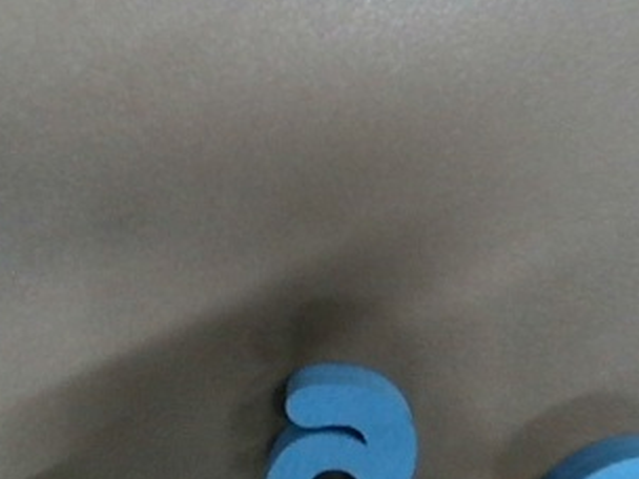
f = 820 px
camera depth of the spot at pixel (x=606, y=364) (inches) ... 5
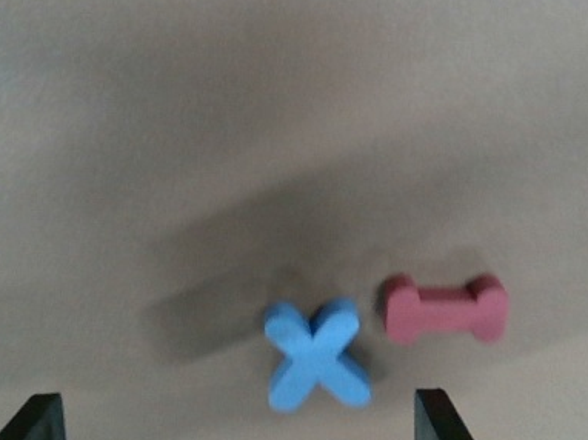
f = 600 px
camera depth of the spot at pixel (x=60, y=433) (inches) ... 6
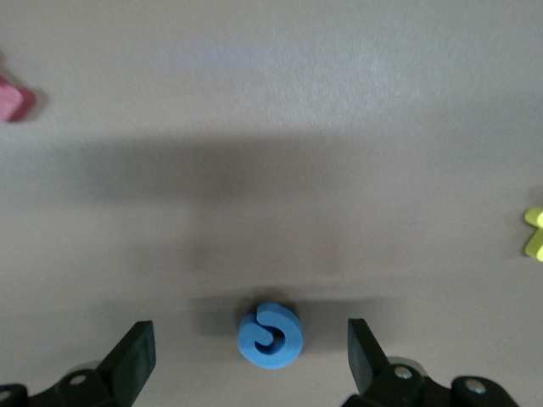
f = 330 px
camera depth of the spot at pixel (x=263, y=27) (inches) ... 5
